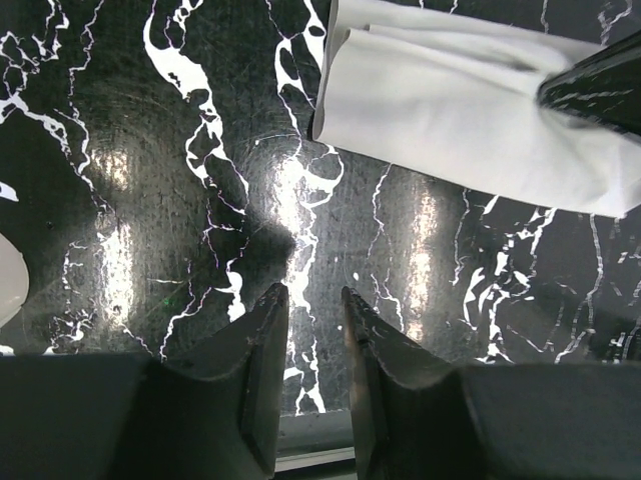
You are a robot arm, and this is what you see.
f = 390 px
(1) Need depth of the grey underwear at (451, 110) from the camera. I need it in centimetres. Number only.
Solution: 20.4
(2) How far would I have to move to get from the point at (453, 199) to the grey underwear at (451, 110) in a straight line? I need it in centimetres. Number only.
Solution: 4.7
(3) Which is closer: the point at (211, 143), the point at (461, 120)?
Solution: point at (211, 143)
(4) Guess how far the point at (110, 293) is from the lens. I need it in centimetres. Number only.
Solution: 17.7
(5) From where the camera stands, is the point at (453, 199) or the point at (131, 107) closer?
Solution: point at (131, 107)
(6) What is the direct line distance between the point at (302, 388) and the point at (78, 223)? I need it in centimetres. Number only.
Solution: 13.9
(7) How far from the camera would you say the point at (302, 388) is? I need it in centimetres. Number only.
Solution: 21.5
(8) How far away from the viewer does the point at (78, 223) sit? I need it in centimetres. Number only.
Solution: 16.8
